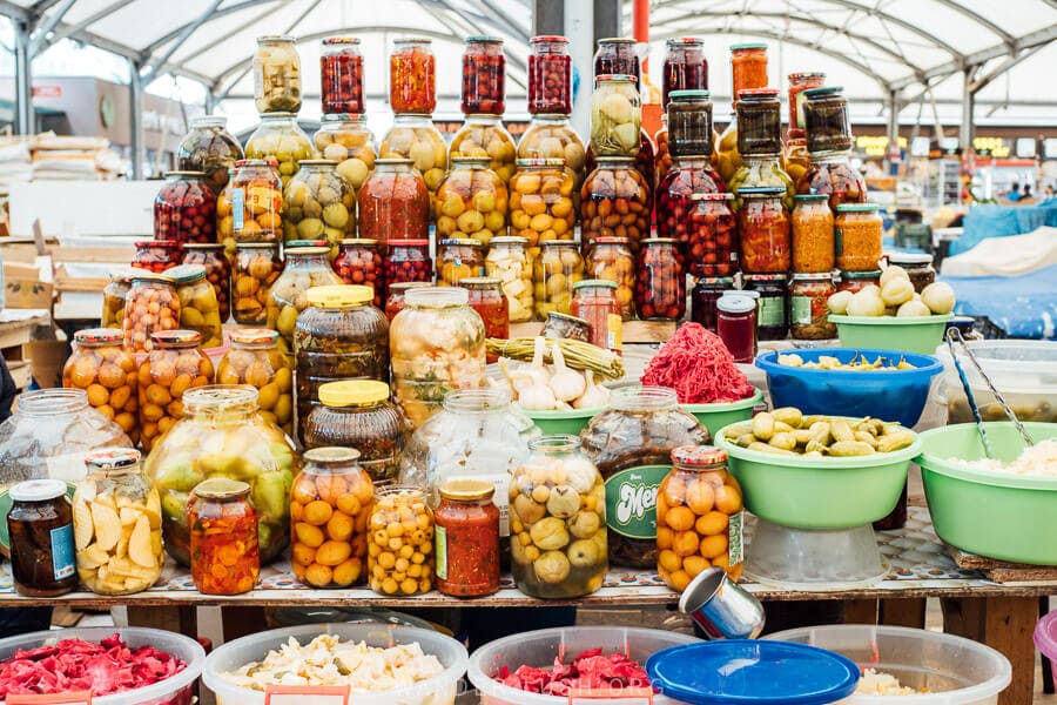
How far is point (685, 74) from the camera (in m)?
2.90
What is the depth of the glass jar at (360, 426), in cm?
186.6
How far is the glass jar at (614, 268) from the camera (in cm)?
261.7
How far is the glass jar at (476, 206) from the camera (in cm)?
261.3
